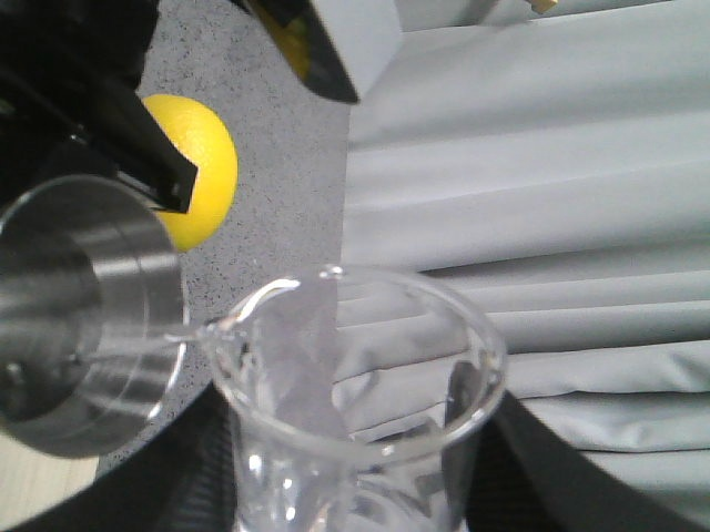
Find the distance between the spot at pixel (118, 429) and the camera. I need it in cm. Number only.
10.2
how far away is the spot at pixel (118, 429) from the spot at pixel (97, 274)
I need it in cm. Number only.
3.1
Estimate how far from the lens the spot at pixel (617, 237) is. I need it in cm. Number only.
58.7
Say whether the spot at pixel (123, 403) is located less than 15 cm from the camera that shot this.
yes
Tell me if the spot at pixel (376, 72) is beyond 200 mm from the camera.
no
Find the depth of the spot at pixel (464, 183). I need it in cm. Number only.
67.6
